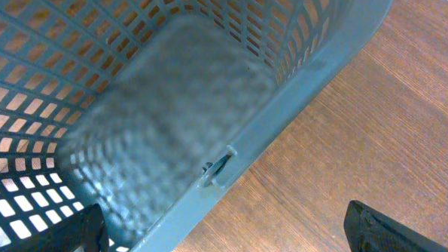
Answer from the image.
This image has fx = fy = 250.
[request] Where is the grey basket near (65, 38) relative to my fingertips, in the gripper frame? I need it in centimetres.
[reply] 19.3 left, 4.2 up, 23.7 forward
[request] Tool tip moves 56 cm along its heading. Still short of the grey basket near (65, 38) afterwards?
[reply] no
